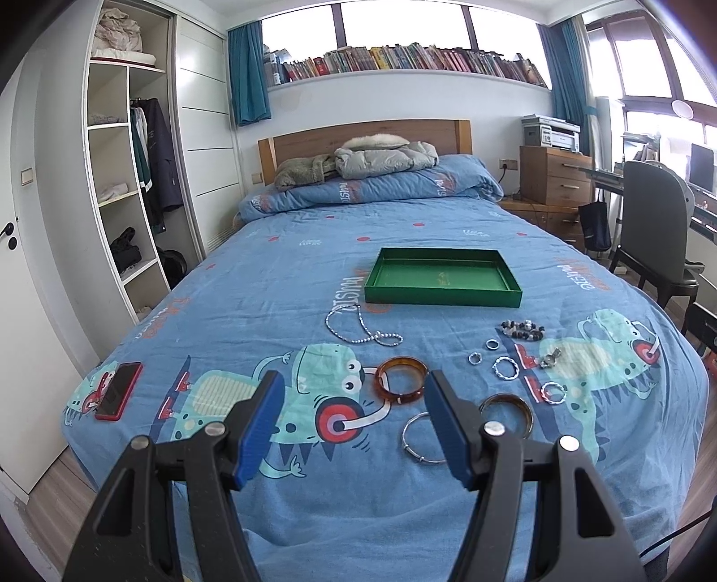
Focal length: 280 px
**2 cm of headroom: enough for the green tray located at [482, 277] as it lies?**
Nope

